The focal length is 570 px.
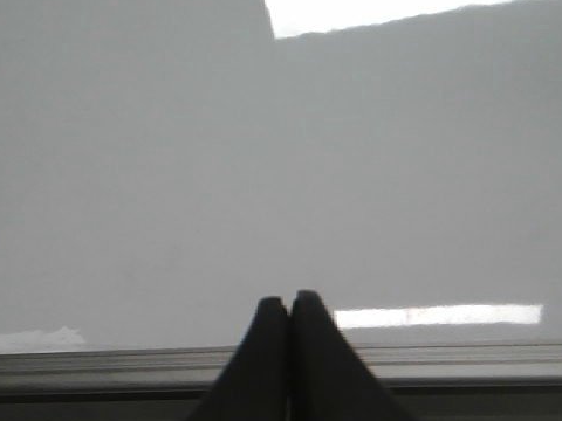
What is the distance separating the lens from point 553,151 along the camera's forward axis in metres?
0.293

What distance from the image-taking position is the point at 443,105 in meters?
0.308

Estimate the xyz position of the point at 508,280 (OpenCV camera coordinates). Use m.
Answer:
(0.113, 0.034, 0.286)

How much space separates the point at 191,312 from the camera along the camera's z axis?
31.3 centimetres

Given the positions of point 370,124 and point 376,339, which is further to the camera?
point 370,124

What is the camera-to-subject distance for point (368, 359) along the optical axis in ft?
0.948

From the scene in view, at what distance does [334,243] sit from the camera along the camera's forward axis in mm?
305

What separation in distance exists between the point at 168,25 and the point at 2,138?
0.124 metres

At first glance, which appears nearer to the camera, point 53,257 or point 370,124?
point 370,124

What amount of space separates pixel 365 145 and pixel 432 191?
0.043 metres

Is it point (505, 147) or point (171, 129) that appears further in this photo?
point (171, 129)

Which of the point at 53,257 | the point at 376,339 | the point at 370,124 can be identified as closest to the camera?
the point at 376,339

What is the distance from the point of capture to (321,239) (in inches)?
12.10

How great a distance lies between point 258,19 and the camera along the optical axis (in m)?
0.339

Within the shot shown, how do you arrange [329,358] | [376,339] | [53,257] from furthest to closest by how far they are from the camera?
1. [53,257]
2. [376,339]
3. [329,358]

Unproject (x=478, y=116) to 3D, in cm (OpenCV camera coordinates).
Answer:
(10.6, -5.0, 30.4)

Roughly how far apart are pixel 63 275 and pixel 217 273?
9.0 centimetres

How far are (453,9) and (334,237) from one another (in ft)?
0.475

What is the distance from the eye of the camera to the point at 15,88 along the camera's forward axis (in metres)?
0.364

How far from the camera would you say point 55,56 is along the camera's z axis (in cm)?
36.2

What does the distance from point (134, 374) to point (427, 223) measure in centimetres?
17.3

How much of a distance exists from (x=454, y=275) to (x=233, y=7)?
20.2 centimetres

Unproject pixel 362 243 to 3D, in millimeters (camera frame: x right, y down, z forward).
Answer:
(43, 18, 303)
